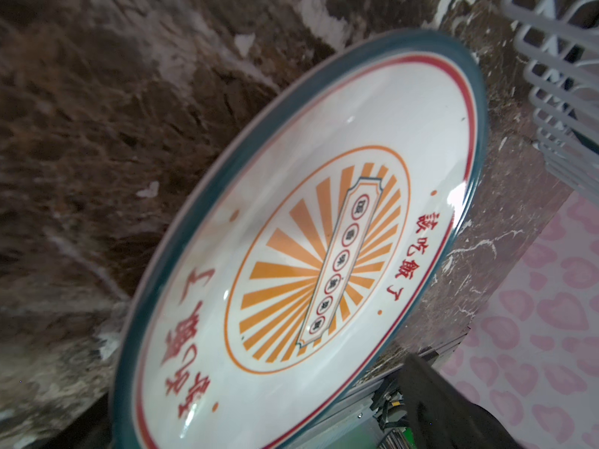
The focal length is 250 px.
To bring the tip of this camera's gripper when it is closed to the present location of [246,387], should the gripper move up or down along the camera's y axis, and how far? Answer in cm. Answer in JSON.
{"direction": "down", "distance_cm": 3.3}

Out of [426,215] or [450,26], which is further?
[426,215]

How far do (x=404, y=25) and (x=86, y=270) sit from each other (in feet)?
0.492

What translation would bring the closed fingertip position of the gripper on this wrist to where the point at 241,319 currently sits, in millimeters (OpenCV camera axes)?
(-19, -11, 13)

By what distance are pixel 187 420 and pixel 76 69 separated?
12.2 cm

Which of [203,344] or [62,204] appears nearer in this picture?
[62,204]

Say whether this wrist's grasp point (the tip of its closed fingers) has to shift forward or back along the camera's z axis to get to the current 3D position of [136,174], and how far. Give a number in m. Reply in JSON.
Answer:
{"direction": "back", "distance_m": 0.020}

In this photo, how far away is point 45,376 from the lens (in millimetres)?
87

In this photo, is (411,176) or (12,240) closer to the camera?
(12,240)

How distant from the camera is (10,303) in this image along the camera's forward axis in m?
0.070

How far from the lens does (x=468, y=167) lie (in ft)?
0.508

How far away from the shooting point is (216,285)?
86 millimetres

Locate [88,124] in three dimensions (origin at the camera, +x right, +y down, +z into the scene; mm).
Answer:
(-56, -25, 63)

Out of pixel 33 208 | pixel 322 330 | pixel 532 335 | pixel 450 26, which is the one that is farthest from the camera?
pixel 532 335

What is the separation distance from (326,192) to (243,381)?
10.2 cm

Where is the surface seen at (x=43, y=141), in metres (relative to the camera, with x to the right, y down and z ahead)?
(-0.065, -0.020, 0.059)

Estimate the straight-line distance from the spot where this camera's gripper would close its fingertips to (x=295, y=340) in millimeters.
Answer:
56

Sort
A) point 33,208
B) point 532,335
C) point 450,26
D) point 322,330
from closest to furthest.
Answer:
point 33,208 < point 450,26 < point 322,330 < point 532,335

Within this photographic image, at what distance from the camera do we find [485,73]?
0.160 m

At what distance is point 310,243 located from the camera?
116 millimetres

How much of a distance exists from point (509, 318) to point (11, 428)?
0.841 metres

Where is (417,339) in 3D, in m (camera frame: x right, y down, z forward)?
(0.177, 0.164, 0.397)

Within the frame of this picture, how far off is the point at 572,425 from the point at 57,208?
0.892 meters

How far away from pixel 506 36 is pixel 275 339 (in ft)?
0.681

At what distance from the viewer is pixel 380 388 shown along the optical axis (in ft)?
1.343

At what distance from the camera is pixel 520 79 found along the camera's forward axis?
0.618ft

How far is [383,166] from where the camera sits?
11.9cm
